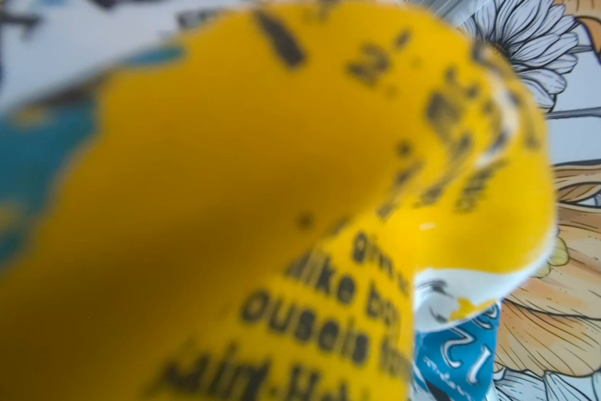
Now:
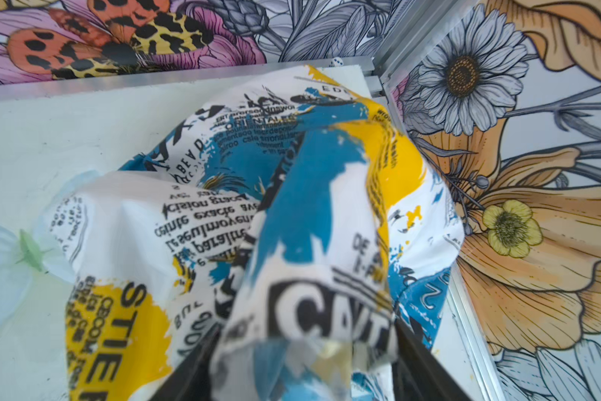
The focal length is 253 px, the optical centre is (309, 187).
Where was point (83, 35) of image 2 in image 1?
out of view
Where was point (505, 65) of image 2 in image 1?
[546, 57]
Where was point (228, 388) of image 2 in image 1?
moved
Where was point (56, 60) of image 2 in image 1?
out of view
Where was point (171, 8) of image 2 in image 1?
out of view
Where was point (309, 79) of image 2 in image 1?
hidden
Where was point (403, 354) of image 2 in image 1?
on the gripper
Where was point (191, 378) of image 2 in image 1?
on the gripper
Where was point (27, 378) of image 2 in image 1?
out of view
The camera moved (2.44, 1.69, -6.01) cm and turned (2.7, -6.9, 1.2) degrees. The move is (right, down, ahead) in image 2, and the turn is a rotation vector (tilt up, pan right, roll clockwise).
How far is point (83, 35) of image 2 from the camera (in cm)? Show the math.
In image 1: out of view, so can't triangulate
Estimated depth ≈ 20.1 cm
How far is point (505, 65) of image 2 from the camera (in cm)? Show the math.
In image 1: (546, 57)
Lens distortion: small, but non-square pixels can throw off triangulation
Estimated depth ≈ 24.9 cm
